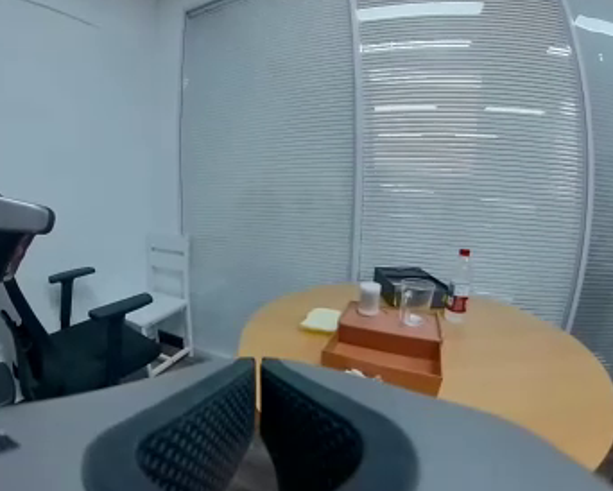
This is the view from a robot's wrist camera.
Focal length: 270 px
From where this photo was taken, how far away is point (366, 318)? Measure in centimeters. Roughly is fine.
68 centimeters
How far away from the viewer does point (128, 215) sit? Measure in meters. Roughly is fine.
1.47 meters
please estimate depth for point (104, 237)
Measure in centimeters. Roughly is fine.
132 centimeters
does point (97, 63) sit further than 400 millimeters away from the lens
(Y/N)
Y
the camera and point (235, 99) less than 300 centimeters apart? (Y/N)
Y
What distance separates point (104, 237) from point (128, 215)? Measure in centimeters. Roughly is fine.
21 centimeters
